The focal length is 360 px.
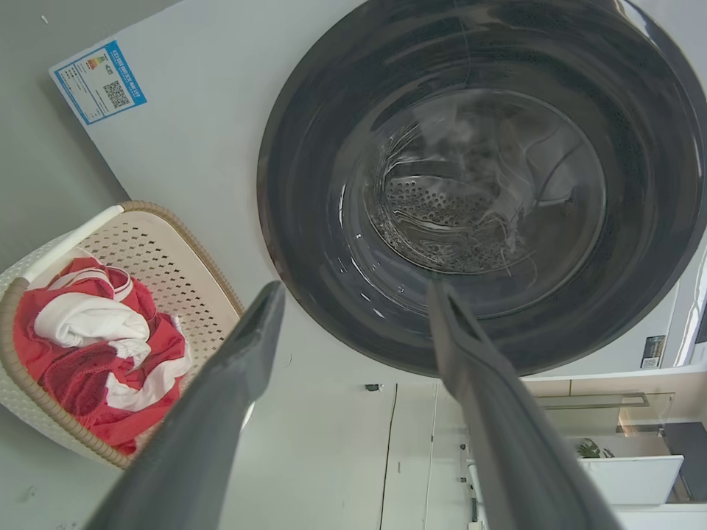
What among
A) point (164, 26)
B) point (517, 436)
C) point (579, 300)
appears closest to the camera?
point (517, 436)

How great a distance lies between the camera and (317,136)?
38.3 centimetres

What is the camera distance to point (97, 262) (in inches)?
16.89

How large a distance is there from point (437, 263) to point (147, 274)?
1.308 ft

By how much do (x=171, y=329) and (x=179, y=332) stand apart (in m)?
0.012

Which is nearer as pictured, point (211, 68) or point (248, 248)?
point (211, 68)

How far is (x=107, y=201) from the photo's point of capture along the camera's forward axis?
0.495 metres

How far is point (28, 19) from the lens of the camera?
0.423 m

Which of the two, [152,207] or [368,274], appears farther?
[368,274]

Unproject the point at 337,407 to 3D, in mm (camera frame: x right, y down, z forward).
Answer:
(-48, 451, 1107)

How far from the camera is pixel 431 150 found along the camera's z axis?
0.428 meters

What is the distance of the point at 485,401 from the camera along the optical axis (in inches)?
2.78

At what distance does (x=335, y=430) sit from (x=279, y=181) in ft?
2.948

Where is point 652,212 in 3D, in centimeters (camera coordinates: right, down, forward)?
(29.9, -5.3, 34.9)

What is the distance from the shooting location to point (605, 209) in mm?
379

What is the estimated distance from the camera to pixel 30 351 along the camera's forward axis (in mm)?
328

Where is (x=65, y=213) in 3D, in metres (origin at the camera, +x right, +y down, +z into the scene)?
(-0.361, -0.065, 0.439)

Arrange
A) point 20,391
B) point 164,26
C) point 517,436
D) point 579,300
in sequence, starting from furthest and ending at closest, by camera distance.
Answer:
1. point 579,300
2. point 164,26
3. point 20,391
4. point 517,436

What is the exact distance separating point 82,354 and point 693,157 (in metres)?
0.620

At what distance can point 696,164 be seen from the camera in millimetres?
307

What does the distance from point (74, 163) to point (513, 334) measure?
62.6cm

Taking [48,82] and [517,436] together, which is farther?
[48,82]

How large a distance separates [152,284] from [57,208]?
143mm
